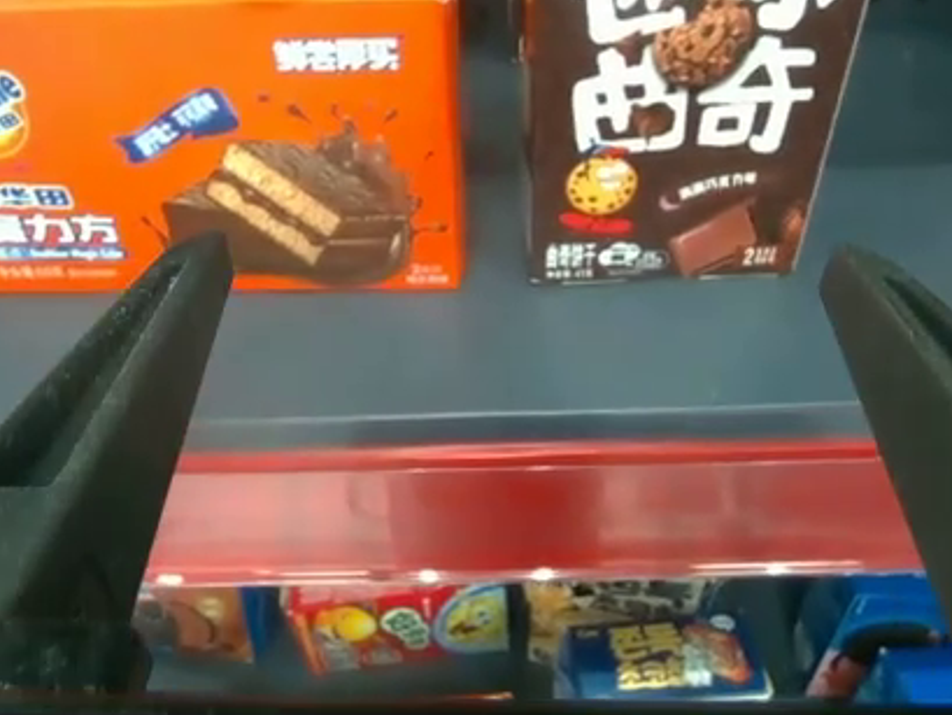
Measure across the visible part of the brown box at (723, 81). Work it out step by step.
Real size: about 9.1 cm
Endpoints: (529, 81), (846, 81)
Size in the image = 846 - 529 = 317 px
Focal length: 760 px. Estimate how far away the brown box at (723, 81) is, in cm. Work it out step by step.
Depth = focal length * real size / size in the image = 760 * 9.1 / 317 = 21.8 cm
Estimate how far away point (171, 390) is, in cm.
10.2
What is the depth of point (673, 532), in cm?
21.3
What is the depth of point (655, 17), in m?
0.200
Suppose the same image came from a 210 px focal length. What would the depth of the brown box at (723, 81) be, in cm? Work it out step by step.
Depth = focal length * real size / size in the image = 210 * 9.1 / 317 = 6.0 cm
